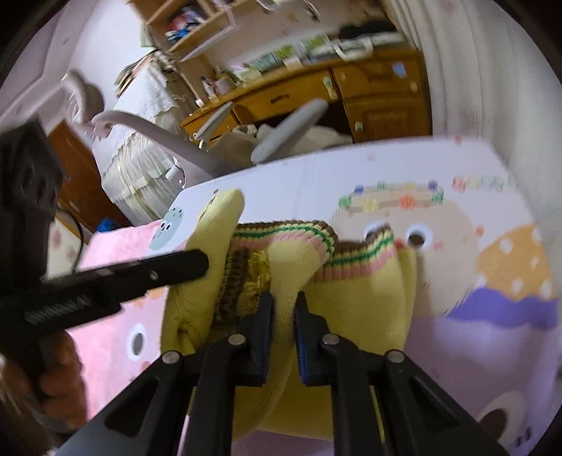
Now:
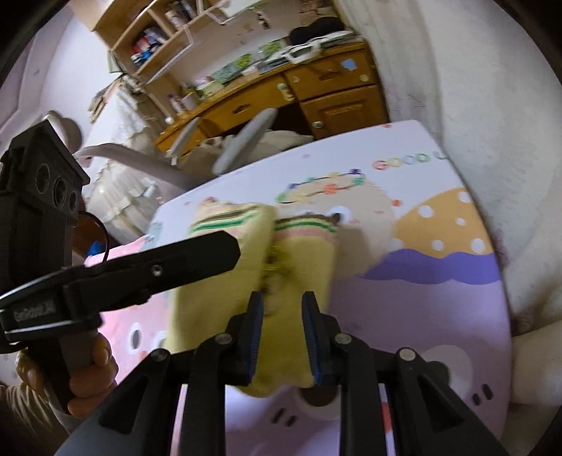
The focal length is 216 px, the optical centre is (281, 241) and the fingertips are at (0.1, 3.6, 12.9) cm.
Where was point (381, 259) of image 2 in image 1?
[464, 295]
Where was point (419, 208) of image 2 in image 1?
[500, 242]
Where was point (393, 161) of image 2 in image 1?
[473, 181]
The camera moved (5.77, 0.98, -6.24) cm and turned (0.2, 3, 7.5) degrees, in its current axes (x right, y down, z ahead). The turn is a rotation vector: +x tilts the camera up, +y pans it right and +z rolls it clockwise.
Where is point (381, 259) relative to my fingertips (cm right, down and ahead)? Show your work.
In image 1: (464, 295)
Lens distortion: too large to triangulate
Estimated depth ≈ 20.2 cm
Right of the camera ≈ 10.1 cm
Down from the camera ≈ 1.8 cm
Offset = (right, down, depth) − fingertips = (10.1, 1.8, 20.2) − (0.1, 3.6, 12.9) = (10.0, -1.8, 7.3) cm
Would closing now pinch that exact spot? no
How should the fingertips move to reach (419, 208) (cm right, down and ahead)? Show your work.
In image 1: (500, 242)
Lens distortion: too large to triangulate
Estimated depth ≈ 20.6 cm
Right of the camera ≈ 15.7 cm
Down from the camera ≈ -3.7 cm
Offset = (right, down, depth) − fingertips = (15.7, -3.7, 20.6) − (0.1, 3.6, 12.9) = (15.6, -7.3, 7.7) cm
Would closing now pinch that exact spot? no
